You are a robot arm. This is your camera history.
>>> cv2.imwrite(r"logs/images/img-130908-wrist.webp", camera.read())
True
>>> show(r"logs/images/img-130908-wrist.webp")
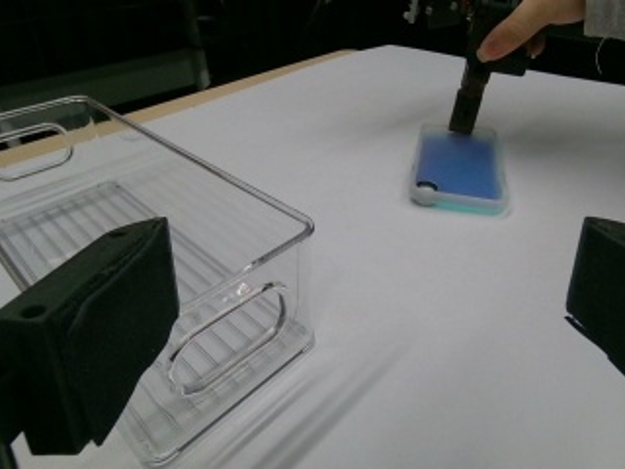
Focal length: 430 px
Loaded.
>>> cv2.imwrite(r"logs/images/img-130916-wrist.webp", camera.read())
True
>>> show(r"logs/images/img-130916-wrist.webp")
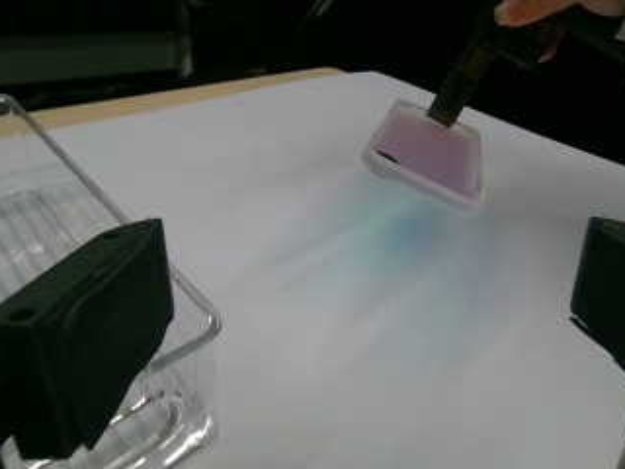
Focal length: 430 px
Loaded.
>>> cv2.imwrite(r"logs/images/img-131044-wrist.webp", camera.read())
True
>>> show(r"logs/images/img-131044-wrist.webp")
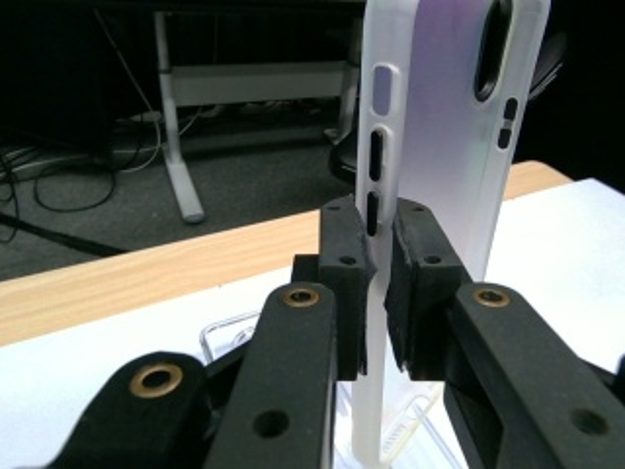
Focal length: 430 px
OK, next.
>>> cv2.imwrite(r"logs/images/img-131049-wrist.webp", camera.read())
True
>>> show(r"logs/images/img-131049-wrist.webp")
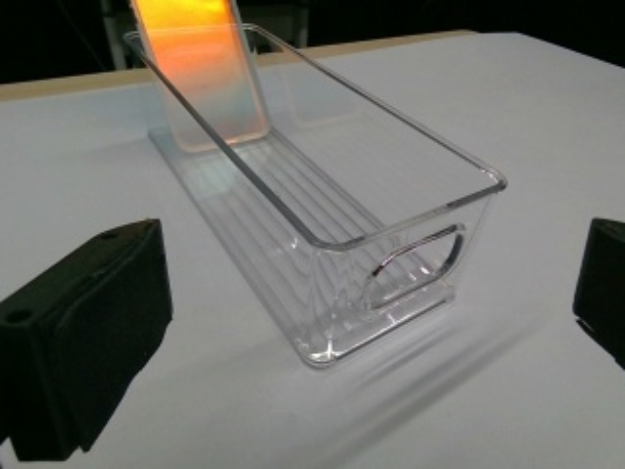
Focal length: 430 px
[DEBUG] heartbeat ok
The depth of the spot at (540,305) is 22.4 cm.
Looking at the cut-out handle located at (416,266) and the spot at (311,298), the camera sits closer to the spot at (311,298).
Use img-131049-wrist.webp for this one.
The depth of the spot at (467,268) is 24.4 cm.
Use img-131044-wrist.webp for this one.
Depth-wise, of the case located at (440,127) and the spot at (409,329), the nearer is the spot at (409,329).
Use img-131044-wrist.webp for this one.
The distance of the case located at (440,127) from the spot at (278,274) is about 29.4 cm.
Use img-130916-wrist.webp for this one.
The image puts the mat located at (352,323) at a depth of 26.2 cm.
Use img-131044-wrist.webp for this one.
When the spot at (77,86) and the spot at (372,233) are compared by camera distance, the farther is the spot at (77,86).
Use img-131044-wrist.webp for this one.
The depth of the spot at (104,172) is 163.1 cm.
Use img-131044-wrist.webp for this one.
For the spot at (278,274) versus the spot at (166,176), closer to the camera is the spot at (278,274).
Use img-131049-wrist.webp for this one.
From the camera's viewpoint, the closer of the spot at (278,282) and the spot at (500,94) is the spot at (278,282).
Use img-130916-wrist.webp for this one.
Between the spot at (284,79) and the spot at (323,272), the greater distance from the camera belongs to the spot at (284,79).
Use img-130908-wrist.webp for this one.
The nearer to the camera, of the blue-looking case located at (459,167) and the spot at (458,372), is the spot at (458,372).
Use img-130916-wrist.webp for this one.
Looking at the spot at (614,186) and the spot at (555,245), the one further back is the spot at (614,186).
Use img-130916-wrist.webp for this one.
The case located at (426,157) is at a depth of 27.5 cm.
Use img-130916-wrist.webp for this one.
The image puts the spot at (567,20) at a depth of 28.0 cm.
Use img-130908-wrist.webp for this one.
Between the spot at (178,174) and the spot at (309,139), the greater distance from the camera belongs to the spot at (309,139).
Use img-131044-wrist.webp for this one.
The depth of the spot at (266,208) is 156.9 cm.
